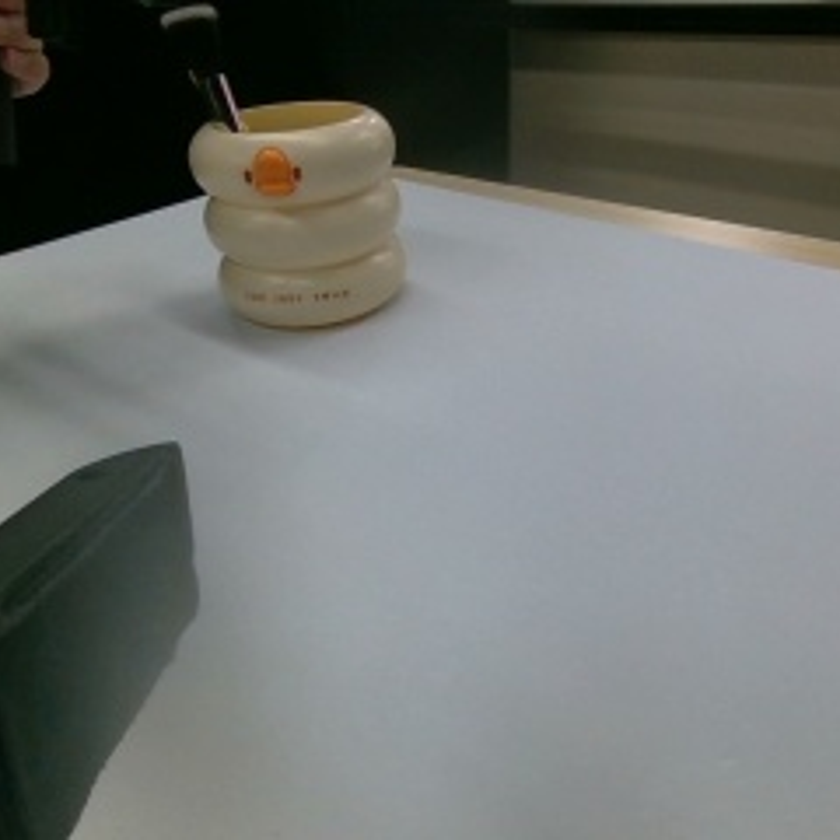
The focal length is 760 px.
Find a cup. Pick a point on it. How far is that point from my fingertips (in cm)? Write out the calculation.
Where the fingertips would meet: pixel (549, 477), depth ≈ 11.2 cm
Cup: pixel (295, 218), depth ≈ 35.8 cm
Ahead = object depth - fingertip depth = 35.8 - 11.2 = 24.6 cm
Right of the fingertips ≈ -10.0 cm
Down from the fingertips ≈ -10.4 cm
Total distance = √(ahead² + right² + down²) = √(24.6² + (-10.0)² + (-10.4)²) = 28.5 cm
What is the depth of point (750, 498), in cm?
25.7
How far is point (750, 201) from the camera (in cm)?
149.7
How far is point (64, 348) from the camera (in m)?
0.39
